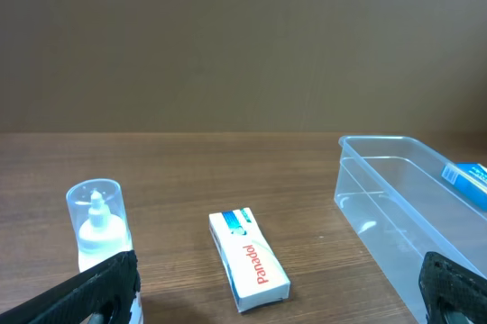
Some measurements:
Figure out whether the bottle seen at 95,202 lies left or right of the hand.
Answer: left
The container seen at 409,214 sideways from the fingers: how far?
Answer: 12.2 cm to the right
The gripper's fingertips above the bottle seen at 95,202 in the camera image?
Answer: no
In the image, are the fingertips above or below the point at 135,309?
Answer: above
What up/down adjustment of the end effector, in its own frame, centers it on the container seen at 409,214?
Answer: 9.3 cm down
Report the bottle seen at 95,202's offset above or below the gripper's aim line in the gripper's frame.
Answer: 3.1 cm down
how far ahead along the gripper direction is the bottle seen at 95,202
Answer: 8.3 cm
